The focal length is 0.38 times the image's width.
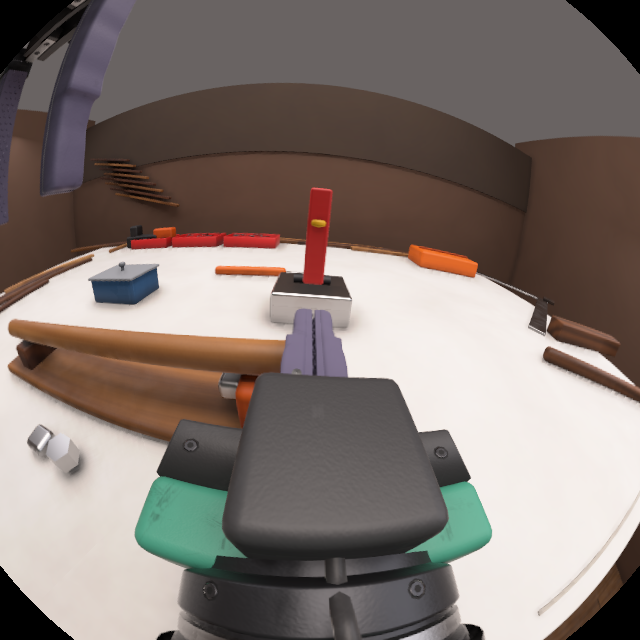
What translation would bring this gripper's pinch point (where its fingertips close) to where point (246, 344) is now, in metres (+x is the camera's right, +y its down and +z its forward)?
(-0.045, 0.016, -0.009)

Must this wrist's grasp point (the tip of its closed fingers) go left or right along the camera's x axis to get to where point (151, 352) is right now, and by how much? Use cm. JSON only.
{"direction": "left", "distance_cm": 12.0}

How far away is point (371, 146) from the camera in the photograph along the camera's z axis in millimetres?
1072

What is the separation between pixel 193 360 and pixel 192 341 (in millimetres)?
14

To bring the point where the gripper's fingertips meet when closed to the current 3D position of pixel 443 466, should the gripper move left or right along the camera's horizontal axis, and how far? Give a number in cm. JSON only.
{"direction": "right", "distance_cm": 3.8}

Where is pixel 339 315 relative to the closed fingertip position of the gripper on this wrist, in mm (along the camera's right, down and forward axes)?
(34, -7, 189)

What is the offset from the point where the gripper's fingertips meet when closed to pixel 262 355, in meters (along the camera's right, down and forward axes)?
(-0.033, 0.023, -0.012)

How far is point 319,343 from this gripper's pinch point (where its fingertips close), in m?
0.046

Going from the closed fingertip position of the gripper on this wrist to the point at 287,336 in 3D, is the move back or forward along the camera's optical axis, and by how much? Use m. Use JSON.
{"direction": "back", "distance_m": 0.041}

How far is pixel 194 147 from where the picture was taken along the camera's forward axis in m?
1.015

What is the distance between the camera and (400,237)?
1320mm

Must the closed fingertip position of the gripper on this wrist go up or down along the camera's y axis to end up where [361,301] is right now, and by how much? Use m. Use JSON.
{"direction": "up", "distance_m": 0.037}

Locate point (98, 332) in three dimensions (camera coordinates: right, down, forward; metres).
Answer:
(-0.194, 0.011, 0.150)

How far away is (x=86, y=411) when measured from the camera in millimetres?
144

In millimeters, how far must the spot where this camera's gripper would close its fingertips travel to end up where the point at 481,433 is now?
205

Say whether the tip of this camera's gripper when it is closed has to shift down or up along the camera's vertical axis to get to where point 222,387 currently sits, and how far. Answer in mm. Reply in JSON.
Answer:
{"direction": "down", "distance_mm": 51}

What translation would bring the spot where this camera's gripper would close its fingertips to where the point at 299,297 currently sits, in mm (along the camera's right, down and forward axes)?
(-24, -32, 175)

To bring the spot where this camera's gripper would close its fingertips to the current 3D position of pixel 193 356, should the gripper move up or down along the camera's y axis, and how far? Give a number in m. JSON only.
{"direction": "down", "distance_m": 0.025}

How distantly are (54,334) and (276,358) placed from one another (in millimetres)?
243
